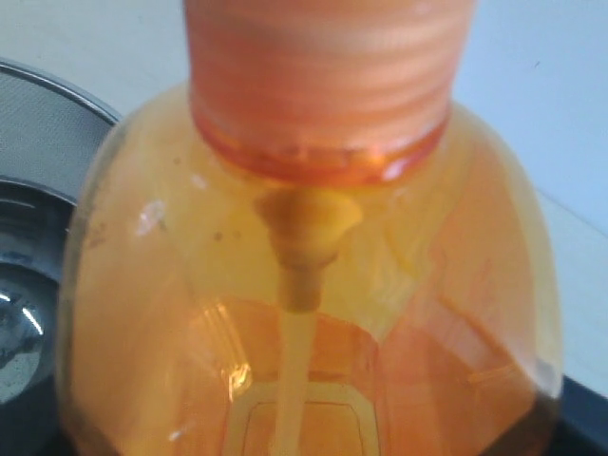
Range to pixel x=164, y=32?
The depth of pixel x=164, y=32 is 38.5 cm.
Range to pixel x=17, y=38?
The depth of pixel x=17, y=38 is 32.4 cm.
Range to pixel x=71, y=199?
The depth of pixel x=71, y=199 is 22.0 cm.
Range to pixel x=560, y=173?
The depth of pixel x=560, y=173 is 43.8 cm.
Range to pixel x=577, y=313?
The depth of pixel x=577, y=313 is 42.2 cm.
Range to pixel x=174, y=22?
The depth of pixel x=174, y=22 is 39.4 cm.
